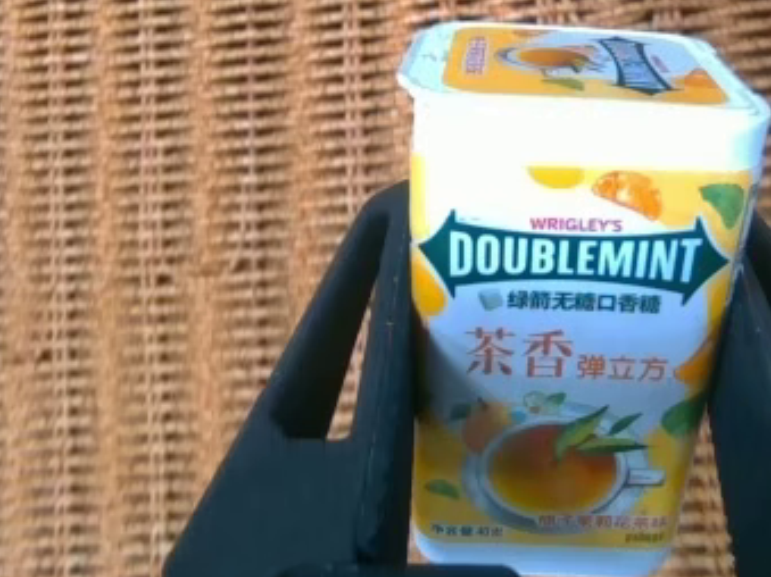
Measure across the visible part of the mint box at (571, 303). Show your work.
Real size ≈ 4.6 cm
Edge pixels: (413, 294), (724, 312)
Apparent size = √((724 - 413)² + (312 - 294)²) = 312 px
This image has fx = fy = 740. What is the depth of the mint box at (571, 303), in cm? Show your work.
Distance = focal length × real size / apparent size = 740 × 4.6 / 312 = 10.9 cm
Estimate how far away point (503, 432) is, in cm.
11.8
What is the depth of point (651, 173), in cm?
9.9
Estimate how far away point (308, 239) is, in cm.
20.1
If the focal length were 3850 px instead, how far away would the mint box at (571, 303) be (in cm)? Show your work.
Distance = focal length × real size / apparent size = 3850 × 4.6 / 312 = 56.8 cm
